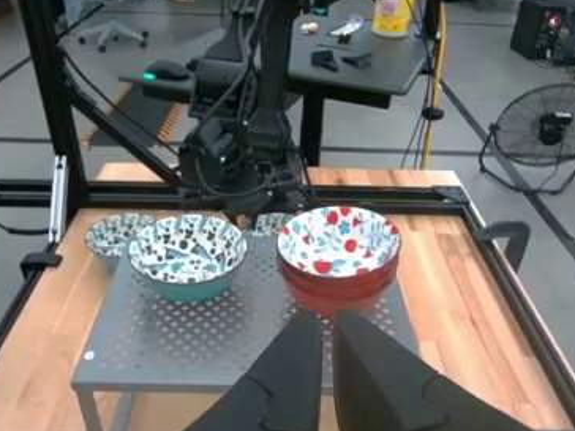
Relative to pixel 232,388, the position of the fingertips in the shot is higher.
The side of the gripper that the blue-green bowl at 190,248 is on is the left.
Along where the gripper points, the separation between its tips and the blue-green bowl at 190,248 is 41 centimeters.
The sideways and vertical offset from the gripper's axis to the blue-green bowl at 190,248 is 10 centimeters left and 14 centimeters down.
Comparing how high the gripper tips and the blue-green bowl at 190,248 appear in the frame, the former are lower.
